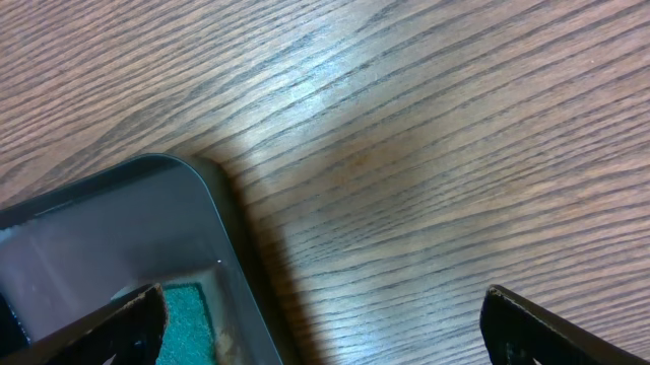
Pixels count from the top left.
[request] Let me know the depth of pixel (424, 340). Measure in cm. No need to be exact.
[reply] 20 cm.
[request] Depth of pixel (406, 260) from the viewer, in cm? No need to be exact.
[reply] 19 cm.
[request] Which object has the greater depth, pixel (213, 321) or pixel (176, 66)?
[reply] Pixel (213, 321).
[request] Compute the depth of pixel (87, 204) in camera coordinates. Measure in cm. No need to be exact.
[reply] 20 cm.
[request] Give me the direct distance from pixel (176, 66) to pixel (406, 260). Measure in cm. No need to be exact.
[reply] 17 cm.
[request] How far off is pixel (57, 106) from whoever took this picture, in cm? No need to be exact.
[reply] 19 cm.
